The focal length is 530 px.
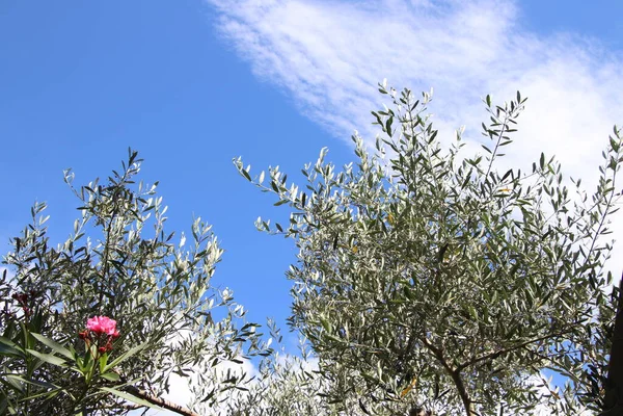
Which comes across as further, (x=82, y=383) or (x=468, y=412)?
(x=468, y=412)

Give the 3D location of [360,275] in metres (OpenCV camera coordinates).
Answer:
(0.52, 0.70, 5.62)

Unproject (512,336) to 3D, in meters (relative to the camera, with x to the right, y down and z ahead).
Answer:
(1.80, 1.15, 4.79)

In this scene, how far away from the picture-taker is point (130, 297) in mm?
4965

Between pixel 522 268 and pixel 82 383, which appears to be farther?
pixel 522 268

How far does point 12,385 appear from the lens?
11.0ft

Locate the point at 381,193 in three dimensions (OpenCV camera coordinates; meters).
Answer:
(0.86, -0.17, 6.55)

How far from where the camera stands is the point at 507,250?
498 cm

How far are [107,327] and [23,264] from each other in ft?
8.37

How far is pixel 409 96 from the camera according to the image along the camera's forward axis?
5.81 meters

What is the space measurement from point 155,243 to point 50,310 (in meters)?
1.14

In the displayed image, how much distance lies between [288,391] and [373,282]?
390cm

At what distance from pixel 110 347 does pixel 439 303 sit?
2.78 m

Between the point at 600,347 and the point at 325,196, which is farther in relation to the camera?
the point at 325,196

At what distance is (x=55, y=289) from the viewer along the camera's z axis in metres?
4.98

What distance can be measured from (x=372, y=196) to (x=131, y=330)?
3058 millimetres

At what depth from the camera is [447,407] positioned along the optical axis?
6.74 meters

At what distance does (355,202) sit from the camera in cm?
677

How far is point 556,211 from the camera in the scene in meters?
5.36

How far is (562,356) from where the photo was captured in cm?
496

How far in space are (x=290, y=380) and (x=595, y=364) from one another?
5018 mm
